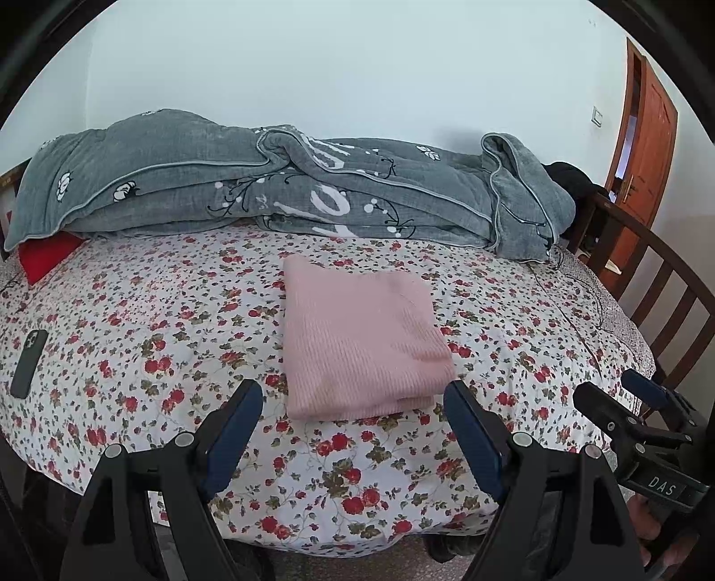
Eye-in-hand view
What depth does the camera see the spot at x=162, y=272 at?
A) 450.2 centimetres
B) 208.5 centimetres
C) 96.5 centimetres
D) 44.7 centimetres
D
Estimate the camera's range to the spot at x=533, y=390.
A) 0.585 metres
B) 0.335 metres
B
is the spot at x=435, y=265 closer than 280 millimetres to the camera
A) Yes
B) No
B
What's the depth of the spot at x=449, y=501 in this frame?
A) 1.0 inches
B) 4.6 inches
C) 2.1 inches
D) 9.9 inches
D
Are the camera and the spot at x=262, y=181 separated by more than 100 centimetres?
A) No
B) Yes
A
